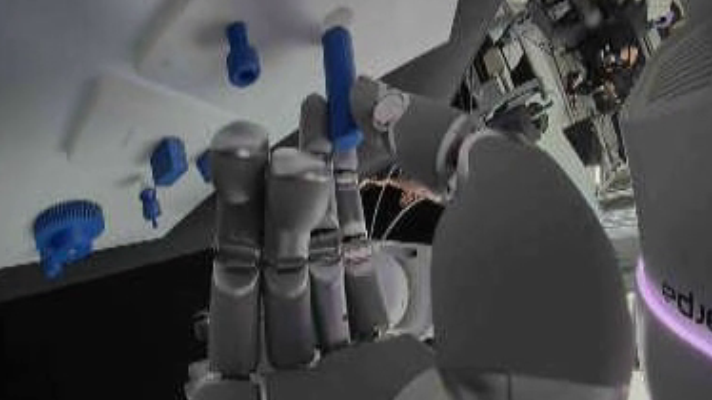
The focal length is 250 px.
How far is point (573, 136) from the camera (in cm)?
249.4
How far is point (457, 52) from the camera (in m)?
0.254
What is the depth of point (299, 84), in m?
0.158
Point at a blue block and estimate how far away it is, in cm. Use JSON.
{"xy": [168, 160], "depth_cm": 11.0}
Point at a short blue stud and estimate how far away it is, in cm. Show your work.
Pixel: (242, 50)
Edges: (242, 21), (242, 88)
Size in pixels = 88 - 21 = 67 px
Real size ≈ 2.3 cm
Distance = focal length * real size / size in pixels = 250 * 2.3 / 67 = 8.6 cm
